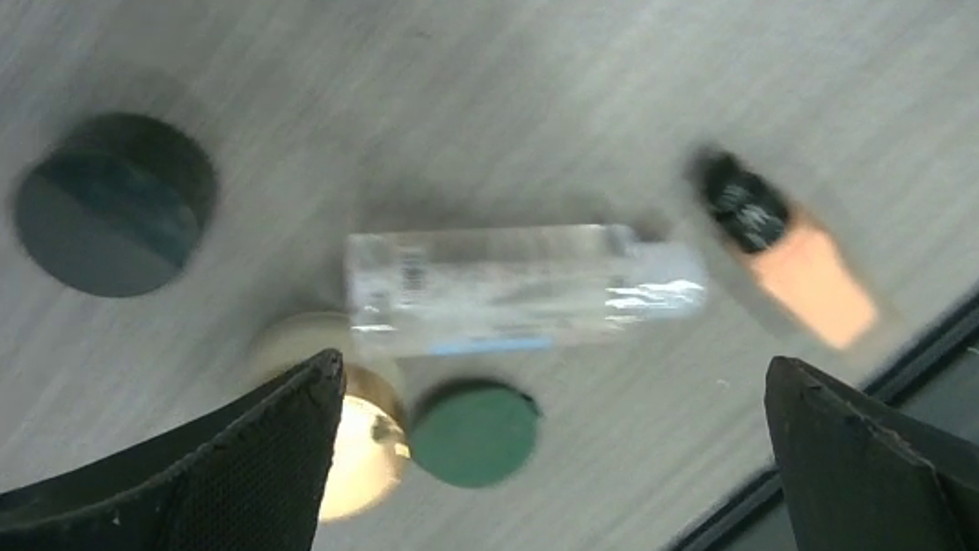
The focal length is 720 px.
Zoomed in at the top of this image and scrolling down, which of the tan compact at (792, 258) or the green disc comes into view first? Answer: the tan compact
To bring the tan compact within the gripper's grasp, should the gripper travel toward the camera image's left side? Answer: no
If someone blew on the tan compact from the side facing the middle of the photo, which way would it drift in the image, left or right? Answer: right
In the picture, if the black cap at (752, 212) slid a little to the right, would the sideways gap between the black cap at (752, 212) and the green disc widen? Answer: yes
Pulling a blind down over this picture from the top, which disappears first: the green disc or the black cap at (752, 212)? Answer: the black cap
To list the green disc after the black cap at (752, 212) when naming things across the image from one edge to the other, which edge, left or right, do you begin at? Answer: right
